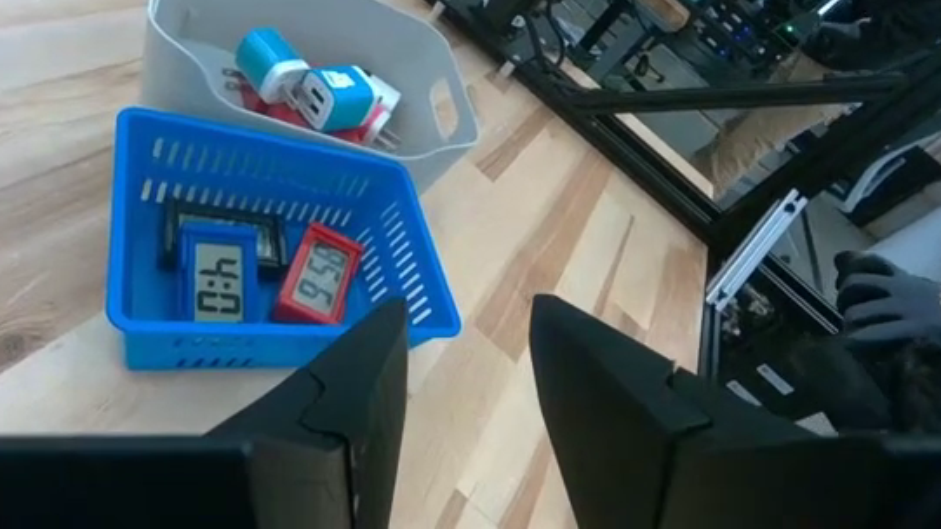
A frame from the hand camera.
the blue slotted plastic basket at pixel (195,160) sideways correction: left: 12.5cm
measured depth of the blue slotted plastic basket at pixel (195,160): 27.9cm
